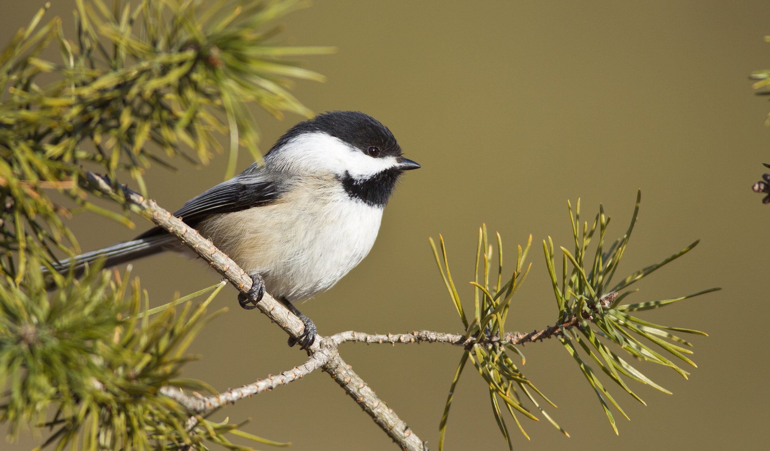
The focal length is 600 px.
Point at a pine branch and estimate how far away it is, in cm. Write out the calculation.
Position in the image: (465, 340)
Edges: (335, 342), (611, 303)
Size in pixels = √((611 − 335)² + (342 − 303)²) = 279 px
Real size ≈ 9.6 cm
Distance = focal length × real size / size in pixels = 600 × 9.6 / 279 = 20.6 cm
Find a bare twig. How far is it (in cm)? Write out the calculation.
Position in the image: (249, 389)
Edges: (163, 395), (328, 361)
Size in pixels = √((328 − 163)² + (395 − 361)²) = 168 px
Real size ≈ 4.8 cm
Distance = focal length × real size / size in pixels = 600 × 4.8 / 168 = 17.1 cm
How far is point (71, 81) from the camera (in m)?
0.153
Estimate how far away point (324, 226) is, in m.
0.294
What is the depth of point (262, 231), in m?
0.296
